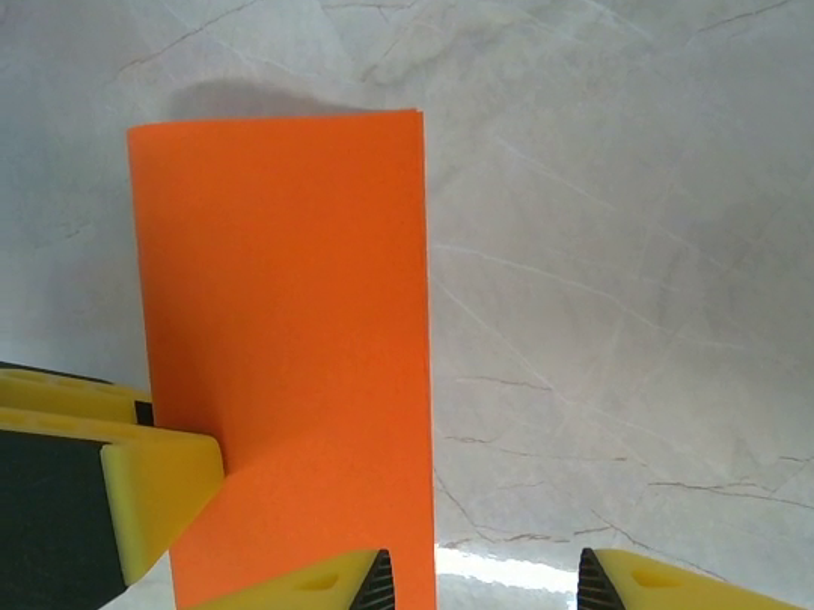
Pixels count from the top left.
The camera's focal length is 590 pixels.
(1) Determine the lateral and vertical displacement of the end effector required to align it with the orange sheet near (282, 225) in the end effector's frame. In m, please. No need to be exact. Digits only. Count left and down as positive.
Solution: 0.05, -0.03
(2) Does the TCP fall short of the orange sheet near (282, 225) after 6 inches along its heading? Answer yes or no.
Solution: No.
